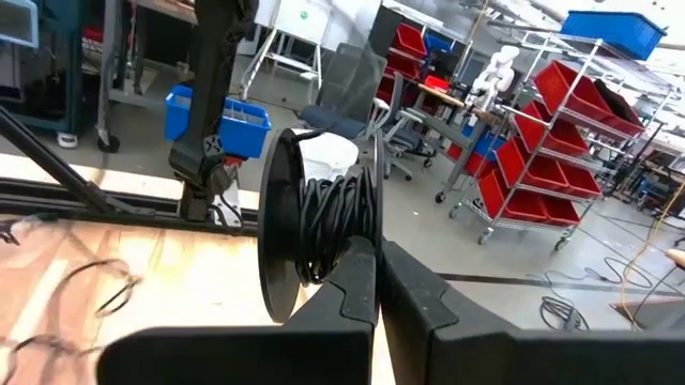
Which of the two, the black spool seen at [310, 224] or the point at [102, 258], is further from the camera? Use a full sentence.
In this photo, of the black spool seen at [310, 224] and the point at [102, 258], the more distant one is the point at [102, 258].
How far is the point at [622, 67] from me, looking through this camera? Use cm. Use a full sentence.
The z-distance from the camera to the point at [622, 67] is 278.4 cm.
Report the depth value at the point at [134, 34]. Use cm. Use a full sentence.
Relative to the camera, the point at [134, 34] sits at a depth of 236.7 cm.
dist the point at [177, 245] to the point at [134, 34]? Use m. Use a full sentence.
The distance of the point at [177, 245] from the point at [134, 34] is about 2.445 m.
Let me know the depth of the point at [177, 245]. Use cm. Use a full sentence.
From the lens, the point at [177, 245] is about 57.6 cm away.
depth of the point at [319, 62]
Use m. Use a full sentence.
The camera sees the point at [319, 62] at a depth of 4.559 m.
